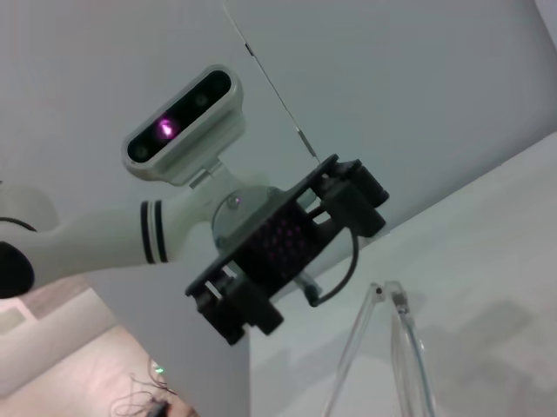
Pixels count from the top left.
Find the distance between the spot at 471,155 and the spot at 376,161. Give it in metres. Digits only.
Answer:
0.154
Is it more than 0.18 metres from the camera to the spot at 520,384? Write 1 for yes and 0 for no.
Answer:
1
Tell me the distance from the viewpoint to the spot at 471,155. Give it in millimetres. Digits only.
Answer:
823
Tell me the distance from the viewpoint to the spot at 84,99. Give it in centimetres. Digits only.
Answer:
69.0
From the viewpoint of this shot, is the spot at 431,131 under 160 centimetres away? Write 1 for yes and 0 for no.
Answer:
1
